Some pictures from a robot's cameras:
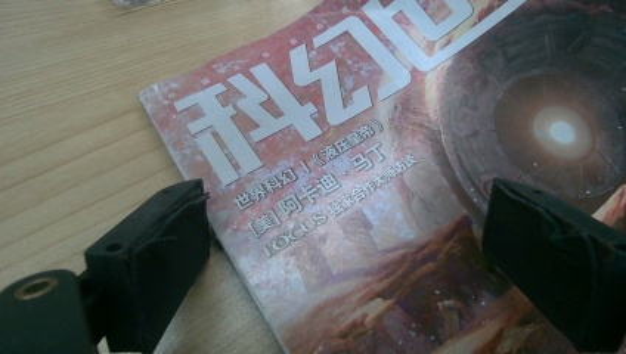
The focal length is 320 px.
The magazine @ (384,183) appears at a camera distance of 4.2 in.
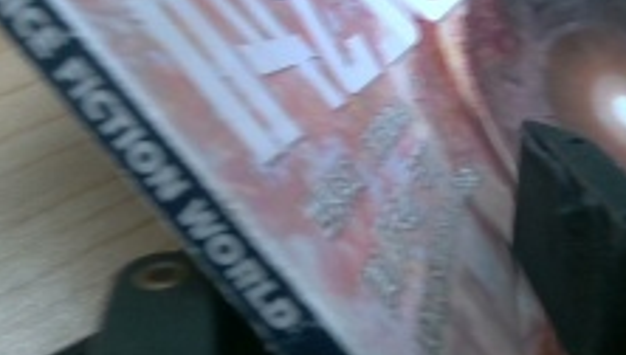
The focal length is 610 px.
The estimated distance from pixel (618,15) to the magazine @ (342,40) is 3.5 in.
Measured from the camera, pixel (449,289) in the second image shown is 3.5 in away.
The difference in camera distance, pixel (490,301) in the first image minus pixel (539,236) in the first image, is 0.9 in.
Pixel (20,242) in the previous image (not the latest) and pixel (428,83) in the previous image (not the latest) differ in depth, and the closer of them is pixel (20,242) in the previous image (not the latest).
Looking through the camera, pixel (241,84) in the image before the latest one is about 4.8 in away.
